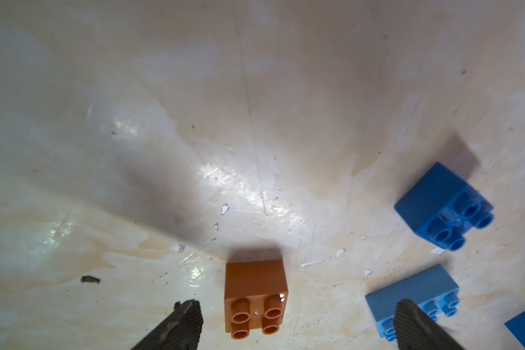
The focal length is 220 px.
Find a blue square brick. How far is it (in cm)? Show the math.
Pixel: (442, 207)
Opposite edges: (417, 183), (466, 232)
Size in the image = √((466 - 417)² + (232 - 183)²) = 69 px
True size ≈ 3.5 cm
Distance = focal length × true size / size in the image = 220 × 3.5 / 69 = 11.2 cm
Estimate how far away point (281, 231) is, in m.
0.115
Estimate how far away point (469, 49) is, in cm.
8.3
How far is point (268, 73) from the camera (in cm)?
7.3
